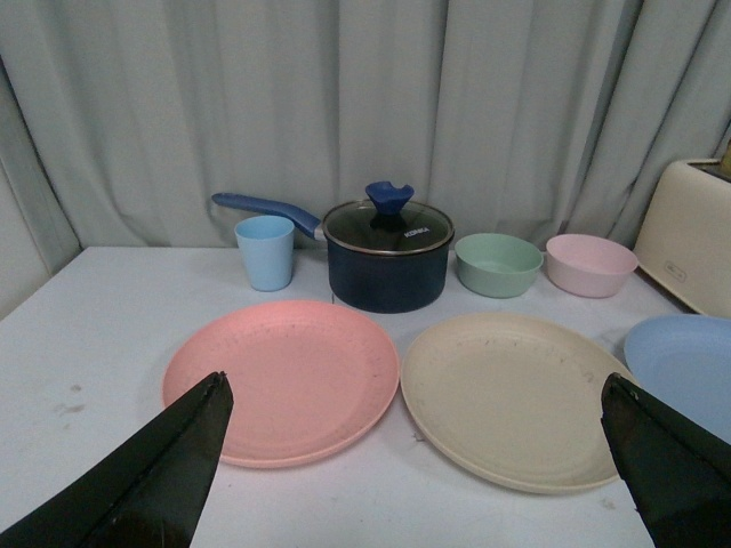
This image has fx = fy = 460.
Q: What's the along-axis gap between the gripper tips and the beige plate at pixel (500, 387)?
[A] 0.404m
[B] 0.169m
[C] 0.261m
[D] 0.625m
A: C
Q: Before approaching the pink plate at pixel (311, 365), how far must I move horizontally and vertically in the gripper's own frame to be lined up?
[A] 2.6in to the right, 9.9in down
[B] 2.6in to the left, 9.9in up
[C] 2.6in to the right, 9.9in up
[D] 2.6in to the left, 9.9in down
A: D
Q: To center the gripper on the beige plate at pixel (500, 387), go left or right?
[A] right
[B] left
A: A
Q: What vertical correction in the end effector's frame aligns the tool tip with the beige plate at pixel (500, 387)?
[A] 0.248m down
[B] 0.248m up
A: A
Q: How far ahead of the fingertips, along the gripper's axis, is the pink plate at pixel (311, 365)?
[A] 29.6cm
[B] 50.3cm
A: A
